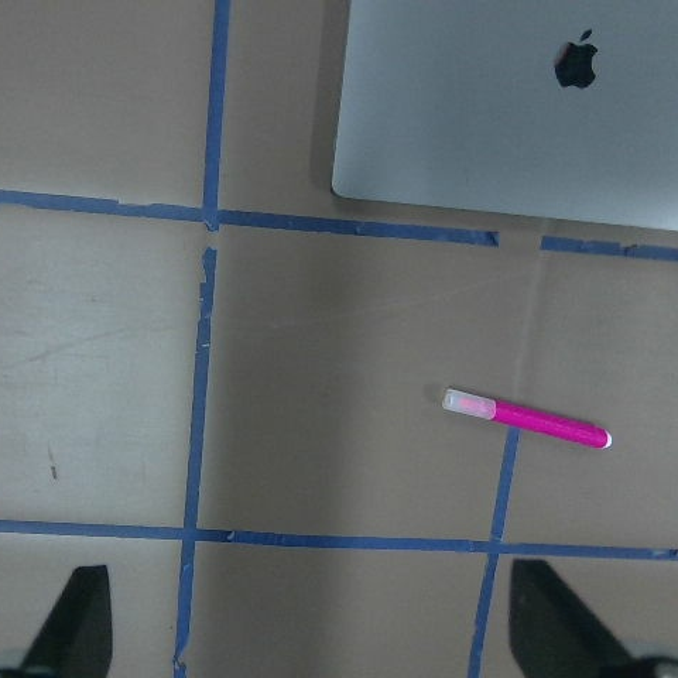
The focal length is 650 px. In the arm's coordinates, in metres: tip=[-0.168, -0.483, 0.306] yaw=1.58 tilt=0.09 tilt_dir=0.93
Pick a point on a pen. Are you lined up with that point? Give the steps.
Pen: at (526, 418)
Going straight down, the gripper lands at: (243, 347)
Error right in the image ≈ 0.210 m
Error up in the image ≈ -0.059 m
Image right, in the arm's axes = (cos(yaw), sin(yaw)) = (cos(1.58), sin(1.58)) = (-0.009, 1.000)
Image up, in the arm's axes = (-sin(yaw), cos(yaw)) = (-1.000, -0.009)
Move = error right × image right + error up × image up = 0.210 × (-0.009, 1.000) + (-0.059) × (-1.000, -0.009) = (0.057, 0.211) m
Goal = tip + move = (-0.168, -0.483) + (0.057, 0.211) = (-0.111, -0.272) m
Distance to move = √(0.057² + 0.211²) = 0.219 m
Lined up (within 0.02 m)? 0.219 ≥ 0.02, so no
